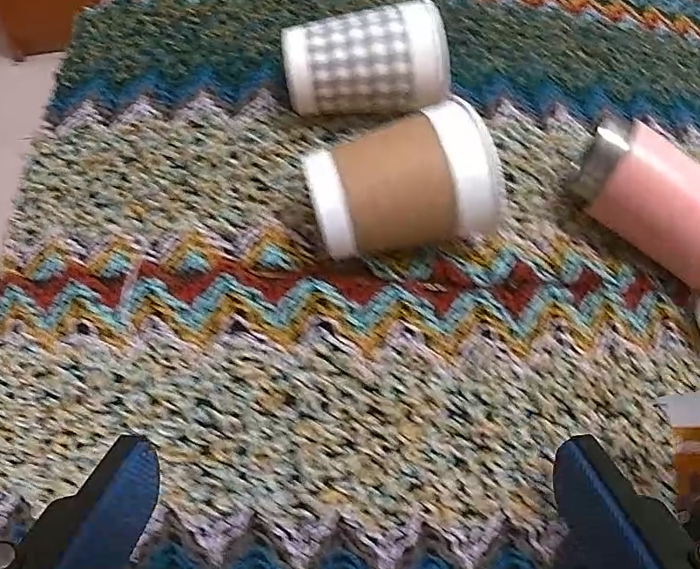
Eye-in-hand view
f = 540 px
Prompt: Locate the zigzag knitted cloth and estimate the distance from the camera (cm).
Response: (260, 341), 26cm

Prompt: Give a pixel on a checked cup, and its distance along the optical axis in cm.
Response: (367, 57), 27cm

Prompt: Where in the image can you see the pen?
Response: Pen not found.

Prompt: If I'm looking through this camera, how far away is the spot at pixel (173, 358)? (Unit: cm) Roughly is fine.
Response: 26cm.

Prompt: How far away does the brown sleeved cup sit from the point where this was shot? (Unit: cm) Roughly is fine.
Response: 24cm.

